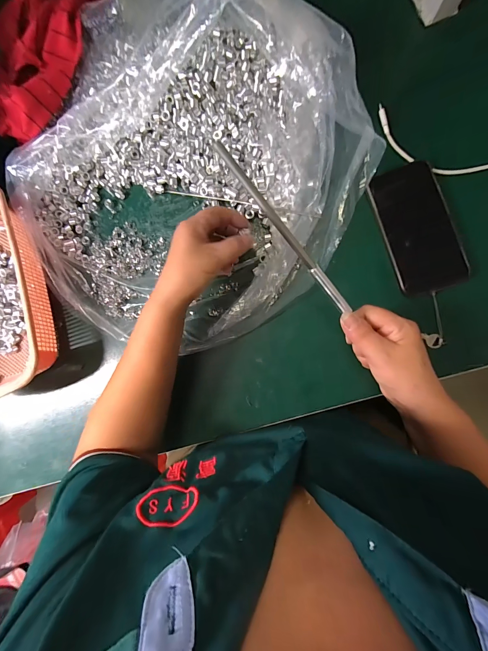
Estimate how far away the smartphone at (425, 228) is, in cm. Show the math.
Edges: (393, 169), (439, 290)
True size parallel to the image plane ~ 16.1 cm
Size in pixels = sqrt((439 - 393)**2 + (290 - 169)**2) = 129 px
Focal length ~ 290 px
Distance = focal length * true size / size in pixels = 290 * 16.1 / 129 = 36.2 cm
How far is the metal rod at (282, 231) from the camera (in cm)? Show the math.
Edges: (212, 140), (349, 313)
True size parallel to the image plane ~ 20.8 cm
Size in pixels = sqrt((349 - 212)**2 + (313 - 140)**2) = 221 px
Distance = focal length * true size / size in pixels = 290 * 20.8 / 221 = 27.3 cm
